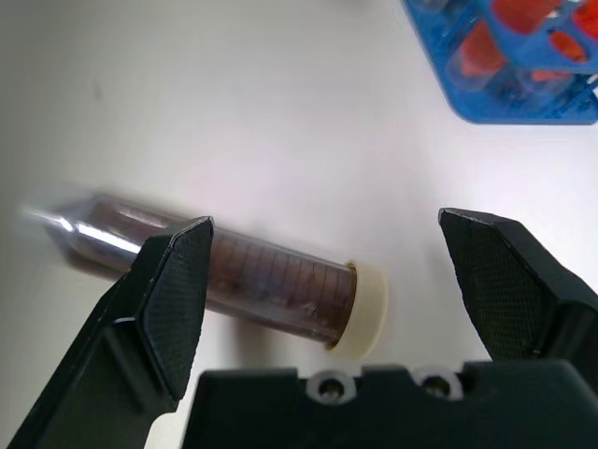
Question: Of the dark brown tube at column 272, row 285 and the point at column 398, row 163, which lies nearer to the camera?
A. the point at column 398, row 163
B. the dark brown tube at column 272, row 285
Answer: B.

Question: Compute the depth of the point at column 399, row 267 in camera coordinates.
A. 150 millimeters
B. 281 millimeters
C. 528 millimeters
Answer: A.

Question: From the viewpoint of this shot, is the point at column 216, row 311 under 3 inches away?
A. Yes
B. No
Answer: B.

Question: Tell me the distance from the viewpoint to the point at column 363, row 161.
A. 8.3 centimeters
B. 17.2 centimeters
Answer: B.

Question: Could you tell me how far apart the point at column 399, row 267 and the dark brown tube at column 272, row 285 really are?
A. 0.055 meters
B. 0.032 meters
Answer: A.

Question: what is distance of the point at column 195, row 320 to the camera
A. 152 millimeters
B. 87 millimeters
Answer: B.

